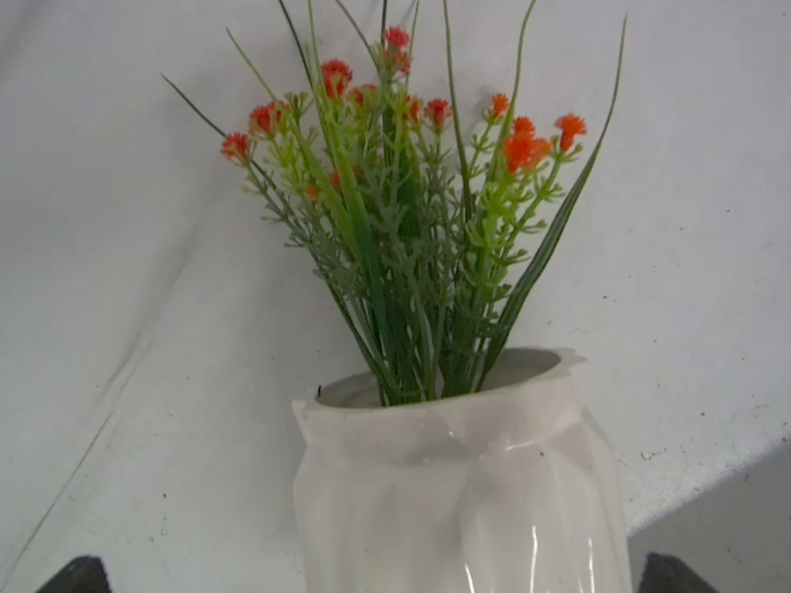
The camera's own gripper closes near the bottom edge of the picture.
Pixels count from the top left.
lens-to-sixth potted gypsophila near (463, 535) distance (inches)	4.8
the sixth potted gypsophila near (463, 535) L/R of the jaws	right
